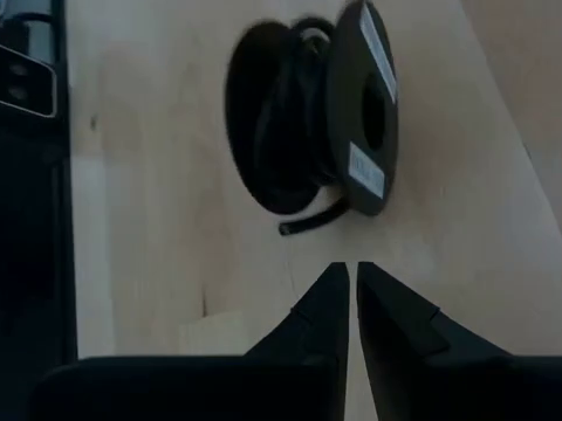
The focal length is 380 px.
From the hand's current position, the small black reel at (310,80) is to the left.
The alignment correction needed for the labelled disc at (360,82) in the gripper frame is zero centimetres right and five centimetres up.
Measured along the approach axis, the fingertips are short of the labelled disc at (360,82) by two centimetres.
